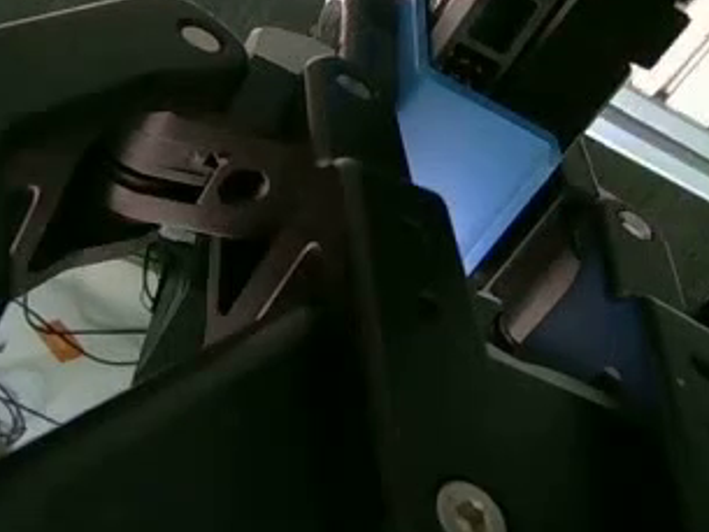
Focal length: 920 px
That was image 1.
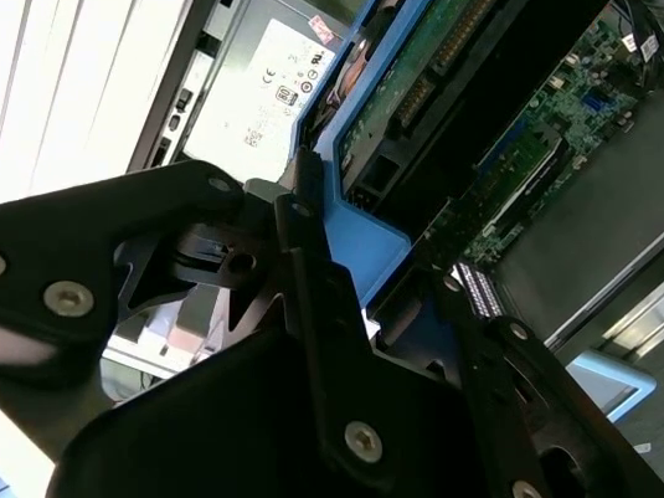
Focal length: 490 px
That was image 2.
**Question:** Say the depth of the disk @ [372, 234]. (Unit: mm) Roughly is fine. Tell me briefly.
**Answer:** Its depth is about 130 mm.

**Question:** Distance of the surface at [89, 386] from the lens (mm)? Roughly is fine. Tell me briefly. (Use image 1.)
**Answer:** Approximately 1607 mm.

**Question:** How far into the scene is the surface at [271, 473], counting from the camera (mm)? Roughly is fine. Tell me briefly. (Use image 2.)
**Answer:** About 62 mm from the camera.

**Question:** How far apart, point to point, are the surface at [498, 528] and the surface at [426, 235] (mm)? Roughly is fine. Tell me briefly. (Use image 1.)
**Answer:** My estimate is 31 mm.

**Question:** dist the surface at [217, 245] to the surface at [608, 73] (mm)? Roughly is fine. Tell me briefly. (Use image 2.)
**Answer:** It's about 439 mm.

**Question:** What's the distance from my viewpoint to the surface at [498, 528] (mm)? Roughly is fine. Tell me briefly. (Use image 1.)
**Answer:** Looks like 69 mm.

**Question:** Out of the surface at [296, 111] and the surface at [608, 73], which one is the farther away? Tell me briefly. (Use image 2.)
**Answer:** I think the surface at [608, 73].

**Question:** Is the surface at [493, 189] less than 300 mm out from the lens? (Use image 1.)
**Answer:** yes

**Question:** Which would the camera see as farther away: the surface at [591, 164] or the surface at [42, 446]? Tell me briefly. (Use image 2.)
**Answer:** The surface at [591, 164] is the farther one.

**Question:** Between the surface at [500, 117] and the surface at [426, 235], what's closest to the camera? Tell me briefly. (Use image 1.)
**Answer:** The surface at [426, 235].

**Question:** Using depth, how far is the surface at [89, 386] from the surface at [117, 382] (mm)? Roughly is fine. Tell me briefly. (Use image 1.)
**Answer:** About 47 mm.

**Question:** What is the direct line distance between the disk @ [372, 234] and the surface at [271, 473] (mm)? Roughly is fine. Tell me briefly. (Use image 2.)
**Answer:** It's about 77 mm.

